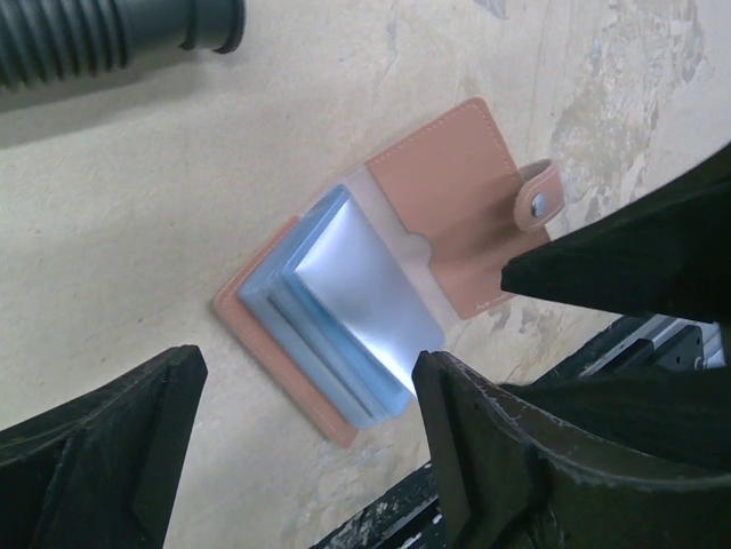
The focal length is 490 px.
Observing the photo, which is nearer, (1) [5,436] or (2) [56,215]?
(1) [5,436]

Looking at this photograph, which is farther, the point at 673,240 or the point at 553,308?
the point at 553,308

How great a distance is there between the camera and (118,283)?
18.3 centimetres

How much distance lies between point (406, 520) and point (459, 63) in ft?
0.866

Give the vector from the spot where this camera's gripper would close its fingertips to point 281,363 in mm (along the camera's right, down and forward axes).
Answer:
(-21, 14, 72)

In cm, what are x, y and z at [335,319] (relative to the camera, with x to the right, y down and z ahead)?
(-1.3, 1.9, 20.9)

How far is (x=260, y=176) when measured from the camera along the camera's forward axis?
21.5cm

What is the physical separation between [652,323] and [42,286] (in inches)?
17.98

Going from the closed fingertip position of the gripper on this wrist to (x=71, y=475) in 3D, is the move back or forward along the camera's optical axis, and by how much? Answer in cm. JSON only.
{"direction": "back", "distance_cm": 7.5}

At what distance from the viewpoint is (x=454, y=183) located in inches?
9.38

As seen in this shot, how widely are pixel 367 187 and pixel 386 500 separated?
0.173 m

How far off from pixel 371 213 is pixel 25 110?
0.153 m

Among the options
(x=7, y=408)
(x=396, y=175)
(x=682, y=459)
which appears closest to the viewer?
(x=682, y=459)

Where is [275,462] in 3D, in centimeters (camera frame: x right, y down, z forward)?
(-4.3, 9.0, 23.0)

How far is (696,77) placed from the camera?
0.455m

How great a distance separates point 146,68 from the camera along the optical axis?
184 mm

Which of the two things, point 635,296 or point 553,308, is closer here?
point 635,296

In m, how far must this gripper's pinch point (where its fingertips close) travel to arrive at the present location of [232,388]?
0.083

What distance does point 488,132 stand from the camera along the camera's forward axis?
22.2 centimetres

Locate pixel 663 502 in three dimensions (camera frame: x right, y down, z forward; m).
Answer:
(0.027, 0.021, 0.045)

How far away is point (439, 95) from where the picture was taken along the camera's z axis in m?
0.274

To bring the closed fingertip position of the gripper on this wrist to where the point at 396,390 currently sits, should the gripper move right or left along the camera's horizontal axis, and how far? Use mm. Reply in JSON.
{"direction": "right", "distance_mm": 31}

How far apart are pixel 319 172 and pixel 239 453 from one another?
13.5 cm

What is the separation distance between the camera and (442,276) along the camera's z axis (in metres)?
0.273

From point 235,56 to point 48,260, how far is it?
0.111m

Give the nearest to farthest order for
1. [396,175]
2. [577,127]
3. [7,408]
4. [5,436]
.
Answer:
1. [5,436]
2. [7,408]
3. [396,175]
4. [577,127]

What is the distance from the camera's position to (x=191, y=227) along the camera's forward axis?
0.650 ft
